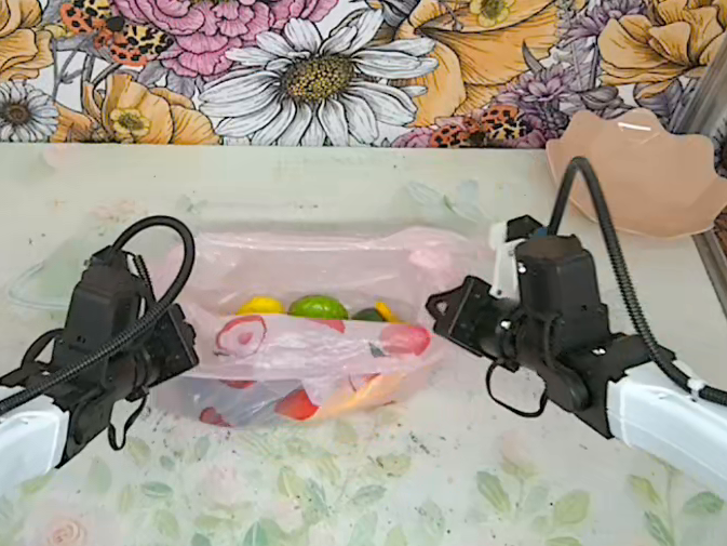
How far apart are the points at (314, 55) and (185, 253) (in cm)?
52.0
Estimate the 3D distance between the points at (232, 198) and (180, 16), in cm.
26.4
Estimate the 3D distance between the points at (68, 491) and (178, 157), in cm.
53.3
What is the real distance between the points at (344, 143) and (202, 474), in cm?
57.4
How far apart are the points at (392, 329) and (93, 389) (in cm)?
33.8
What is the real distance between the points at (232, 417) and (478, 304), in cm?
30.5
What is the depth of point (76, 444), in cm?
66.6
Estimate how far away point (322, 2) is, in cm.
108.0
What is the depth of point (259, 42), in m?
1.128
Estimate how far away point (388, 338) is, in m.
0.861
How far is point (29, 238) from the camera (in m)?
1.144
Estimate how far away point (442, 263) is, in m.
0.911
